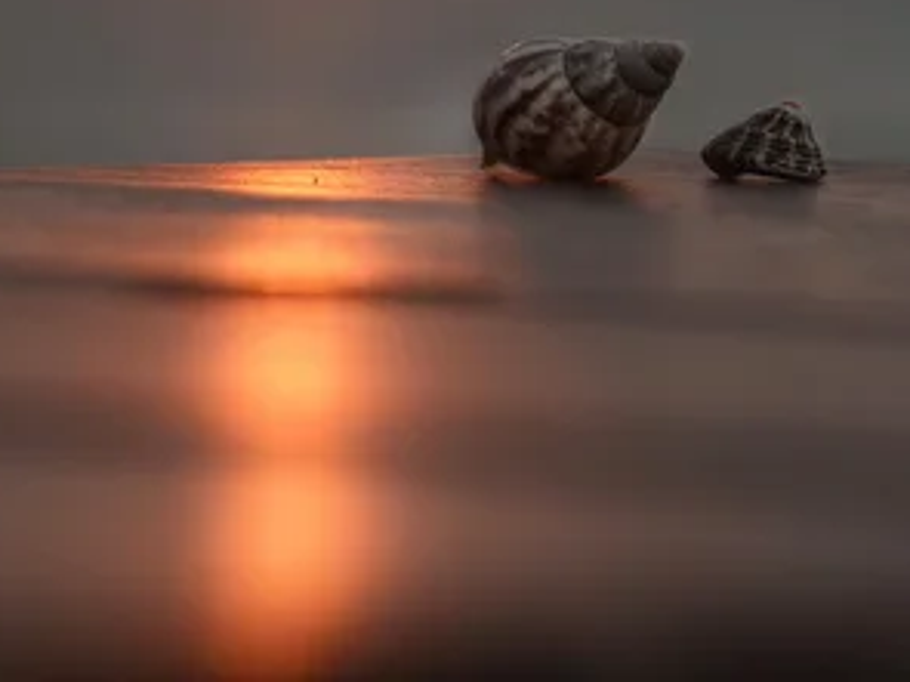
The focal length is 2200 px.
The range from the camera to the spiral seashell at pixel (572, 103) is 292 mm.
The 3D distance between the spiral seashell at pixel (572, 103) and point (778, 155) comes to 32 mm.
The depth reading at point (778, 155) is 304 mm.
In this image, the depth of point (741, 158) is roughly 306 mm.
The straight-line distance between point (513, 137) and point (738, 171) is 33 mm.
